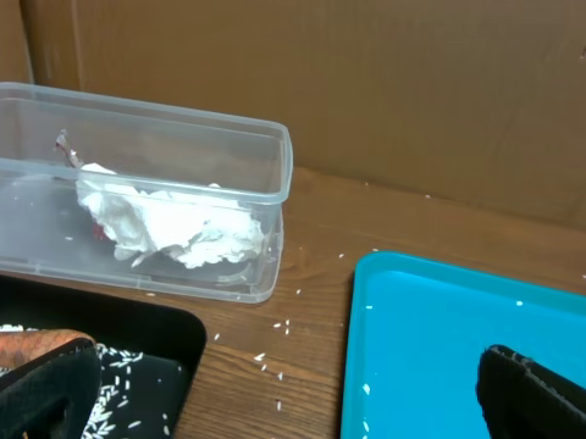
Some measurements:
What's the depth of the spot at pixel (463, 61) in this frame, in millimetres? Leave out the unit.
516
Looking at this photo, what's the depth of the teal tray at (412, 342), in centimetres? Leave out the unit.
33.2
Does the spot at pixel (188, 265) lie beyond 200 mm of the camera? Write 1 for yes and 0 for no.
1
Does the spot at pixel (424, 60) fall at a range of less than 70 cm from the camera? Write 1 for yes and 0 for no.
1
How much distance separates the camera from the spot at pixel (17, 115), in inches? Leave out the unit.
17.0
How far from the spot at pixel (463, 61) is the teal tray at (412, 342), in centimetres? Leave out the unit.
38.0
